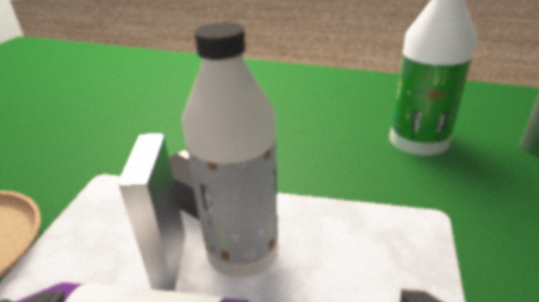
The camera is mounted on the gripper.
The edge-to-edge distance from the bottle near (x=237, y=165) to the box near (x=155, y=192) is 2.0 cm.
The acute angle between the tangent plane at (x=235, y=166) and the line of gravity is 0°.
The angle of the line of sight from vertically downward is 57°.
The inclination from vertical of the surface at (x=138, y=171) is 89°.
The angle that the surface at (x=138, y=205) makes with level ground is 90°.
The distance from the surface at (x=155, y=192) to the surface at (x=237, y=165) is 6.0 cm.
